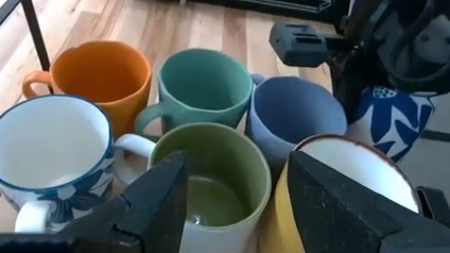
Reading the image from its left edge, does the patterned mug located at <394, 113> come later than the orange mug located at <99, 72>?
Yes

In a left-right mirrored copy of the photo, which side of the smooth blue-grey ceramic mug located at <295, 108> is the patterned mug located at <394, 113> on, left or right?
Left

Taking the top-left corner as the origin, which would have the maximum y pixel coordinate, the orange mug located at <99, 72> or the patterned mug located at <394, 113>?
The patterned mug

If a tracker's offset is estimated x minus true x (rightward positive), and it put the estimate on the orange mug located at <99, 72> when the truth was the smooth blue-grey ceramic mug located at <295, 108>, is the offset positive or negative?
Negative

